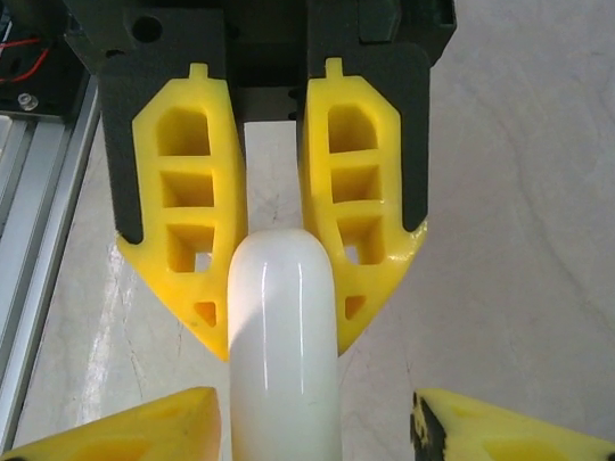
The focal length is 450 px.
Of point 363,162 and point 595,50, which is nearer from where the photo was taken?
point 363,162

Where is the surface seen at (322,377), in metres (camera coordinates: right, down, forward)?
(0.003, 0.027, 0.081)

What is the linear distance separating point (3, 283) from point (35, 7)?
0.212 metres

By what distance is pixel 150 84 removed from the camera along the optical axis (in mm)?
91

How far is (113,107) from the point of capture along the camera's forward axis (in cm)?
9.1

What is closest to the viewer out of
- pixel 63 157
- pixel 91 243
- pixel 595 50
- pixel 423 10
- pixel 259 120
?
pixel 423 10

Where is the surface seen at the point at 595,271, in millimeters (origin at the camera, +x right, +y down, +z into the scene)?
(228, 32, 350)

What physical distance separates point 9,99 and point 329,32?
1.179 feet

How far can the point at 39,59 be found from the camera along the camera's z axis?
36.4 centimetres

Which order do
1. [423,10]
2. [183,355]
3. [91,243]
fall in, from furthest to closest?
[91,243]
[183,355]
[423,10]

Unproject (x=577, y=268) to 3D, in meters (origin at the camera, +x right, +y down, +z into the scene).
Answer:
(0.214, 0.030, 0.350)

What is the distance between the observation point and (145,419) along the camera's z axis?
0.246ft

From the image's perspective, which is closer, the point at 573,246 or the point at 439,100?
the point at 573,246

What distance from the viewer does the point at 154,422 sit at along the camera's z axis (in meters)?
0.074

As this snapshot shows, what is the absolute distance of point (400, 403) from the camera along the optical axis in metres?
0.302

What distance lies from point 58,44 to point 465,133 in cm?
35.1

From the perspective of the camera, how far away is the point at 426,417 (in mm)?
83

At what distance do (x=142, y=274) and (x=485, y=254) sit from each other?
0.308 metres

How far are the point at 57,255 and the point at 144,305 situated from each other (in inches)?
2.97

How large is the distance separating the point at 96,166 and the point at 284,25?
0.289 metres

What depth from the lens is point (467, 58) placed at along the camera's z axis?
0.420 meters

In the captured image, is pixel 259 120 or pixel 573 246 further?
pixel 573 246

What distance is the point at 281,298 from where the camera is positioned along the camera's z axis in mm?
82
